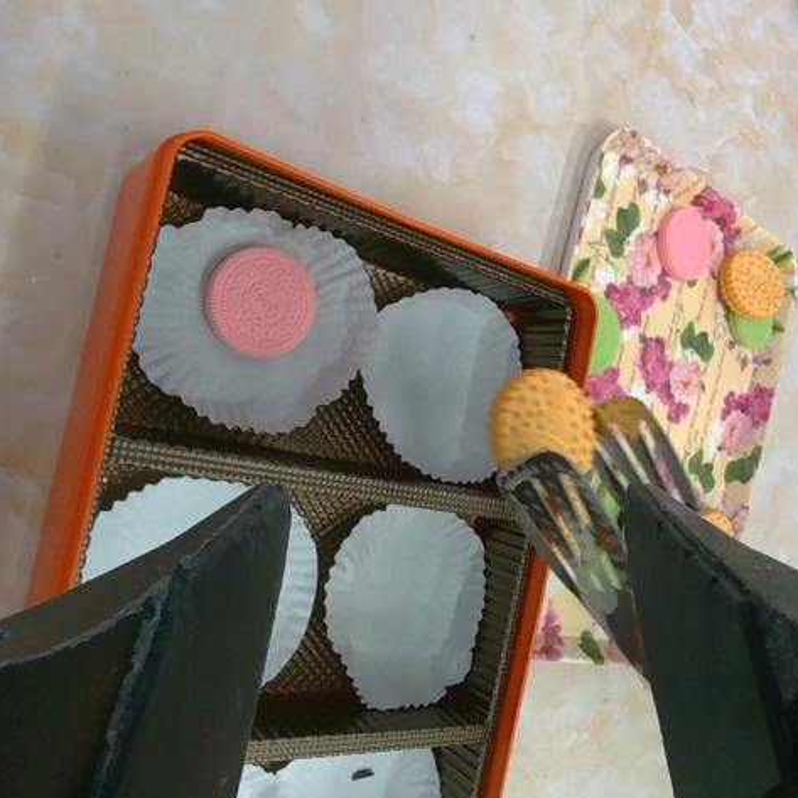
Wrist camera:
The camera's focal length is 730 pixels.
Operator: If this photo were rotated a quarter turn clockwise, which part would the pink cookie at pixel (260, 299) end up in, bottom or top?
Robot: top
Operator: Going straight to the orange cookie at pixel (753, 282) from the pink cookie at pixel (260, 299), does the wrist move toward the image's right or left side?
Robot: right
Operator: Would the pink cookie at pixel (260, 299) need a longer hook than the orange cookie at pixel (753, 282) to pull it in to the camera?
Robot: no
Operator: Before grasping, the arm should get the tray at pixel (140, 439) into the image centre. Should the camera yaw left or right?
Robot: left
